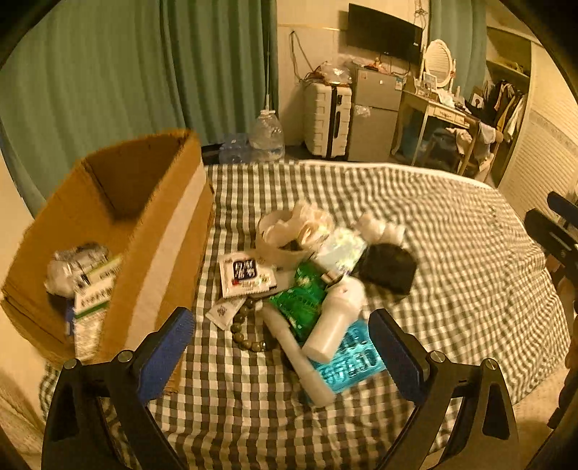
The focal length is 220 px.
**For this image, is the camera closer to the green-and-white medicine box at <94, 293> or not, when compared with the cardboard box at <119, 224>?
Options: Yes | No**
Yes

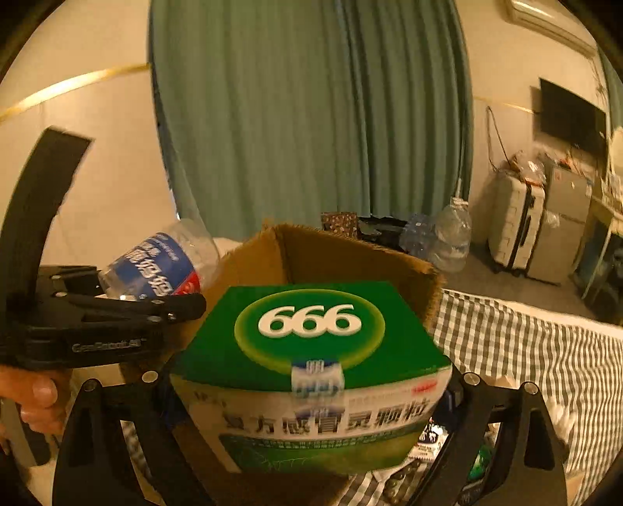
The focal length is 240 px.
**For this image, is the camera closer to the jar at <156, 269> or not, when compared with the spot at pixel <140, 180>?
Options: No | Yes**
Yes

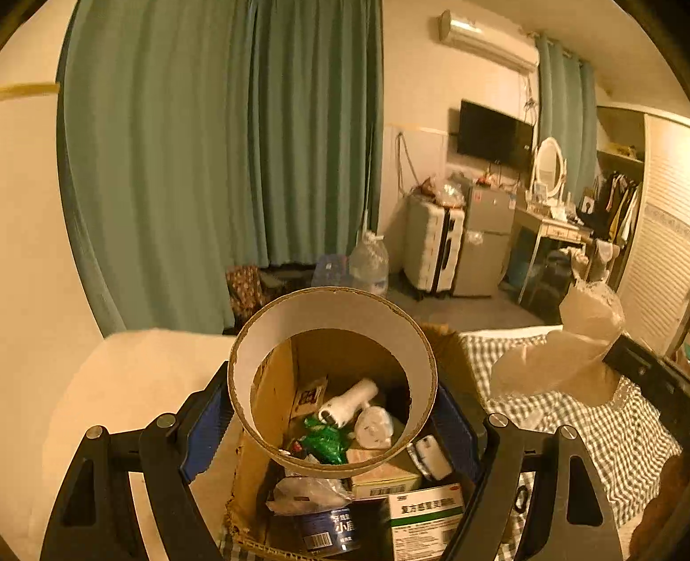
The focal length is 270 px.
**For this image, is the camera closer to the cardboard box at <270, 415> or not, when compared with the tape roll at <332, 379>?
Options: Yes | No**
Yes

